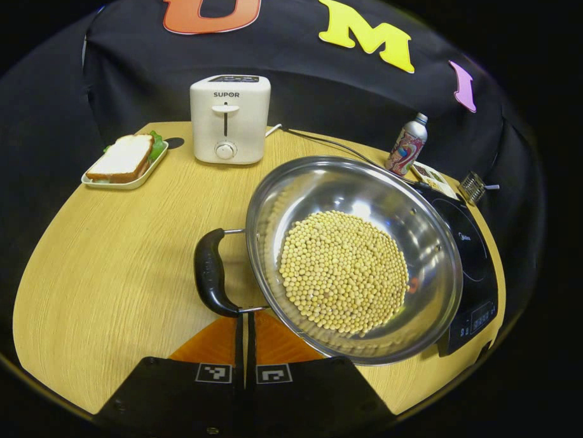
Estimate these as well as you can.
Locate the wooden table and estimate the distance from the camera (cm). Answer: column 114, row 273, 15.0 cm
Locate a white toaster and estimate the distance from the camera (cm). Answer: column 229, row 119, 25.1 cm
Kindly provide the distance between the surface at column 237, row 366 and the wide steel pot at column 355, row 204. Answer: Estimated: 27.0 cm.
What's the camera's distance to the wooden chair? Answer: No wooden chair in view, so I can't say.
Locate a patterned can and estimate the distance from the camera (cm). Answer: column 407, row 146, 37.3 cm
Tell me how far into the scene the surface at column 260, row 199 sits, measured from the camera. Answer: Close to 18.6 cm.
